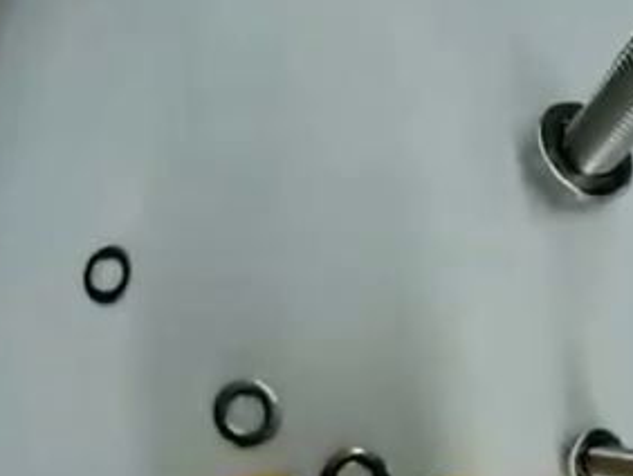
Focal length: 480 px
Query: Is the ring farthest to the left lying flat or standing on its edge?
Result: It is lying flat.
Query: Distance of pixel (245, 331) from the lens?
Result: That's 134 millimetres.
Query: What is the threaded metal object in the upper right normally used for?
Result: It is normally used to fasten parts together.
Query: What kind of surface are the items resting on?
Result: They are on a plain, smooth, pale grey or white surface.
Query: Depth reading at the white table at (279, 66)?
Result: About 167 millimetres from the camera.
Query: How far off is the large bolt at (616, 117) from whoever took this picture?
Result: I'd estimate 106 millimetres.
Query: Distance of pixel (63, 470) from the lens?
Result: Roughly 121 millimetres from the viewpoint.
